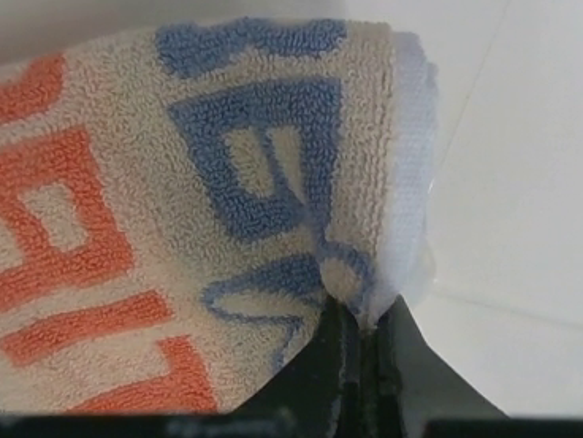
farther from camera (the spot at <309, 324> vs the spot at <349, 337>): The spot at <309, 324>.
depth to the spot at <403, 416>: 7.5 centimetres.
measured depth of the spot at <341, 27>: 11.9 centimetres.
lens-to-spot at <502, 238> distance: 22.8 centimetres.
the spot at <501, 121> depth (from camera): 21.1 centimetres.
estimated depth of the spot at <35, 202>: 14.2 centimetres.
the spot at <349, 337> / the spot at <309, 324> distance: 3.8 centimetres.
